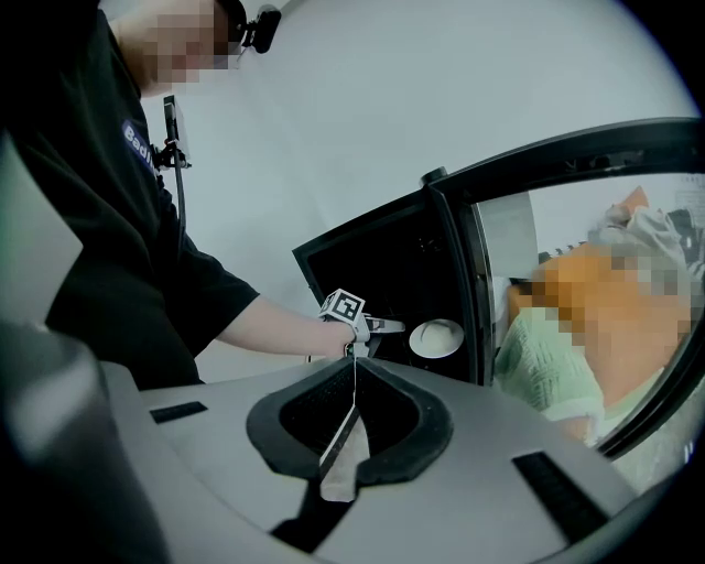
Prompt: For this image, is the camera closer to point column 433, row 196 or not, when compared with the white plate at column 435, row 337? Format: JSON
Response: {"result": true}

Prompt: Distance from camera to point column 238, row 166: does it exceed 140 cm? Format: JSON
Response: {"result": false}

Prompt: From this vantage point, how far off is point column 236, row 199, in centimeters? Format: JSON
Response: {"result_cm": 63.0}

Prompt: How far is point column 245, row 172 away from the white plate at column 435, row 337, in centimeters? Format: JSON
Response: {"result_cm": 106.2}

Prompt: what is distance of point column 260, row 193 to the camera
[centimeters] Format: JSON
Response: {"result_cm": 72.2}

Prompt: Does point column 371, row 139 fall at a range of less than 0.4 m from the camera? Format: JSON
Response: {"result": false}

